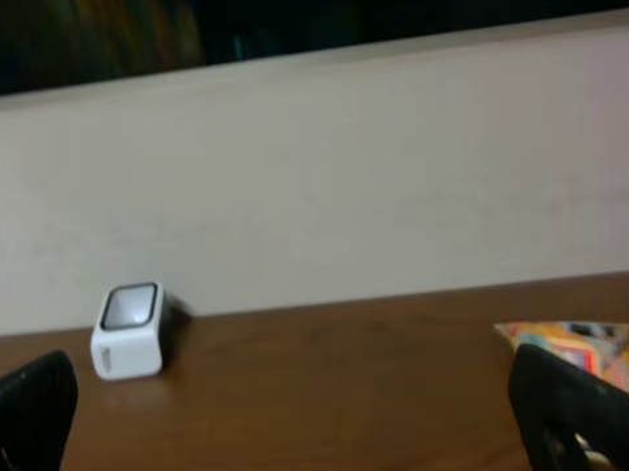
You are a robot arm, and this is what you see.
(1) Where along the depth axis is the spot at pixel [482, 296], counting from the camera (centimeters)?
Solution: From where the picture was taken, the spot at pixel [482, 296] is about 65.9cm away.
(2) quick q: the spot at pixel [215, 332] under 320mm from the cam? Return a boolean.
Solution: false
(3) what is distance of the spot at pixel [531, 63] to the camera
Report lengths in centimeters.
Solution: From the viewpoint of this photo, the spot at pixel [531, 63] is 58.1cm away.
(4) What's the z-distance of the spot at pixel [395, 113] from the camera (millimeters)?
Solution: Measured from the camera, the spot at pixel [395, 113] is 589mm away.
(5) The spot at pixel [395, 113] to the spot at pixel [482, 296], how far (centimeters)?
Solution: The estimated distance from the spot at pixel [482, 296] to the spot at pixel [395, 113] is 30.5cm.
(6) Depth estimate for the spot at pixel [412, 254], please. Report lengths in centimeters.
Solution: The spot at pixel [412, 254] is at a depth of 66.1cm.
